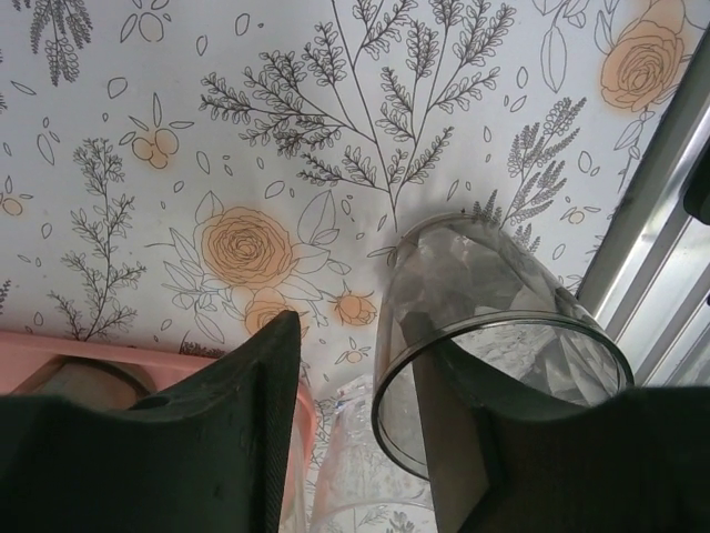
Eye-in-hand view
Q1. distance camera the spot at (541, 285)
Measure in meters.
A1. About 0.13 m.

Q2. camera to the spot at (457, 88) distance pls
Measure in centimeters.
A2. About 15 cm.

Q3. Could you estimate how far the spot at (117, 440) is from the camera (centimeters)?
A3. About 4 cm.

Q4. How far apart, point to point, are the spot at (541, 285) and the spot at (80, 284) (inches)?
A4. About 7 in.

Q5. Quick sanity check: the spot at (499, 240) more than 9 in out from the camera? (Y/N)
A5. N.

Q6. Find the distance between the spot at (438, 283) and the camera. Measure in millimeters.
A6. About 142 mm.

